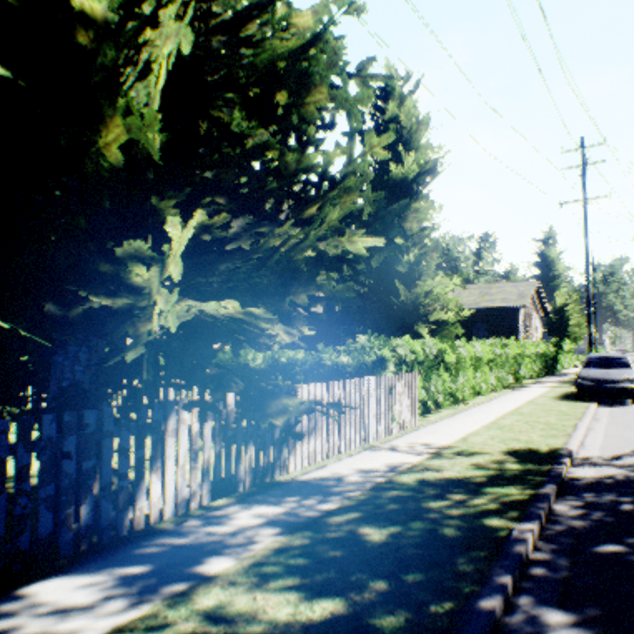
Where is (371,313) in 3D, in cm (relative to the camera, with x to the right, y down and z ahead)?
(355, -25, 3294)

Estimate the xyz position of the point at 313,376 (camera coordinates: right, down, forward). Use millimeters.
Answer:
(-18, 1249, 11337)

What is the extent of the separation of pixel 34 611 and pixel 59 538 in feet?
3.55

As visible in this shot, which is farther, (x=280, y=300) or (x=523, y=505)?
(x=523, y=505)

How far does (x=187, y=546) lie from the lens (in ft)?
16.1

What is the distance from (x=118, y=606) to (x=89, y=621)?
222 mm

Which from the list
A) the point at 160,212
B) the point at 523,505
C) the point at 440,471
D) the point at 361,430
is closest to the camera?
the point at 160,212

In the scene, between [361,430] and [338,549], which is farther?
[361,430]

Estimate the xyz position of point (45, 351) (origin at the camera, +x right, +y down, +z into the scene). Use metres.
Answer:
(-2.73, 0.35, 5.75)

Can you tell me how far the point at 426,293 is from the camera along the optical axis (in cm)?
3149

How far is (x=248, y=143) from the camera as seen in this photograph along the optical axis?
5831mm

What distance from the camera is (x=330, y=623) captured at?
342 cm

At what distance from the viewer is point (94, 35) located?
158 inches

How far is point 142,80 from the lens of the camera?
4.13 meters

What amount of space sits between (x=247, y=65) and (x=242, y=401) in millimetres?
3052

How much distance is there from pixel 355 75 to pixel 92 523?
18.1 ft

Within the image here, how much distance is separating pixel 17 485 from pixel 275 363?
762cm

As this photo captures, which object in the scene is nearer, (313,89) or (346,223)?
(313,89)

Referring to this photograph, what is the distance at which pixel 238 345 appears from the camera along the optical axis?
4.60 meters

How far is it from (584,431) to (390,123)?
27217 millimetres

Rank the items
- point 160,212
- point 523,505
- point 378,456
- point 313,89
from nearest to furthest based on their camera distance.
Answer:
point 313,89 < point 160,212 < point 523,505 < point 378,456

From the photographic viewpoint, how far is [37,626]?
361 centimetres

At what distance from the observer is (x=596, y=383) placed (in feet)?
54.0
